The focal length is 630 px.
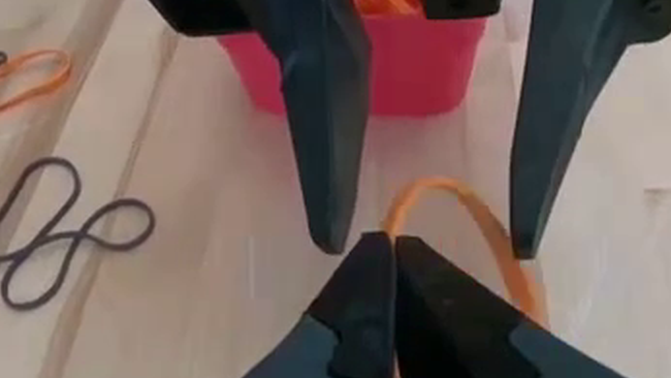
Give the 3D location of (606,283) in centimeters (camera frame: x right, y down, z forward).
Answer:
(10.5, 3.7, 24.6)

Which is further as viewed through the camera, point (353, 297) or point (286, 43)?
point (286, 43)

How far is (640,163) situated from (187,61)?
0.240m

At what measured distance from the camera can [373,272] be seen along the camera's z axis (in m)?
0.090

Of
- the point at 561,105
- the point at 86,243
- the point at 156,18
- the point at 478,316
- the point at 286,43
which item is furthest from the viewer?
the point at 156,18

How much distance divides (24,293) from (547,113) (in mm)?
240

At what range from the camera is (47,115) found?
338 mm

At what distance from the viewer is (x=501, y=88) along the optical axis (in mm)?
315

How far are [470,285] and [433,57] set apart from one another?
20.0 centimetres

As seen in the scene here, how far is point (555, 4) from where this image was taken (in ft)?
0.391

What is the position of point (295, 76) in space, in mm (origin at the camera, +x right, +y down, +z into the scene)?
(-8, -24, 134)

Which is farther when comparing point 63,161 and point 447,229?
point 63,161

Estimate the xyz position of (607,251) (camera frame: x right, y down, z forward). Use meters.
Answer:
(0.110, 0.025, 0.254)

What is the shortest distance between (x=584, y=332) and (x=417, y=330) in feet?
0.572

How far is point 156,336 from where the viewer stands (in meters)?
0.254

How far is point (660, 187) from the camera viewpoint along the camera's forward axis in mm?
270

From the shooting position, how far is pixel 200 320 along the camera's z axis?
10.06 inches

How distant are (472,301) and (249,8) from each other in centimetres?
9.4

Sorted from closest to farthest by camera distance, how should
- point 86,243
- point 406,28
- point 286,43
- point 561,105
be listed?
point 561,105 → point 286,43 → point 406,28 → point 86,243

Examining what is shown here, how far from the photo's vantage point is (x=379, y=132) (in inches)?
12.03

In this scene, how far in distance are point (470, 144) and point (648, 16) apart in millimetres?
156

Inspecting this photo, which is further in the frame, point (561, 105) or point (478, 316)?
point (561, 105)

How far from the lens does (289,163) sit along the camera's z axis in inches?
11.80
